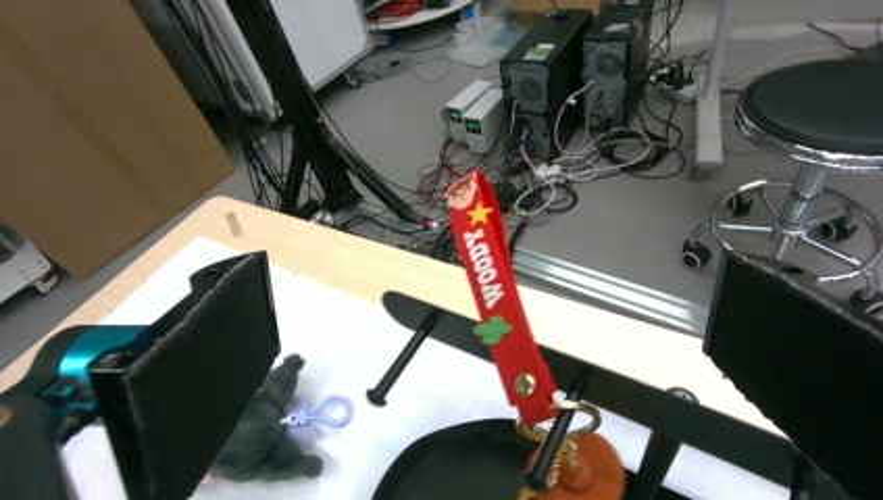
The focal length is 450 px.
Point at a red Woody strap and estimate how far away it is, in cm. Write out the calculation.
Position in the image: (473, 209)
Edges: (459, 180), (536, 423)
Size in the image = √((536 - 459)² + (423 - 180)²) = 255 px
Actual size ≈ 9.9 cm
Depth = focal length · actual size / size in the image = 450 · 9.9 / 255 = 17.5 cm
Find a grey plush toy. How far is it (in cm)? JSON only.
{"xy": [261, 453], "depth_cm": 31.9}
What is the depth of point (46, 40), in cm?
138.9
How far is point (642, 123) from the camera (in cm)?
154.8
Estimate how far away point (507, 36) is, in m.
2.292
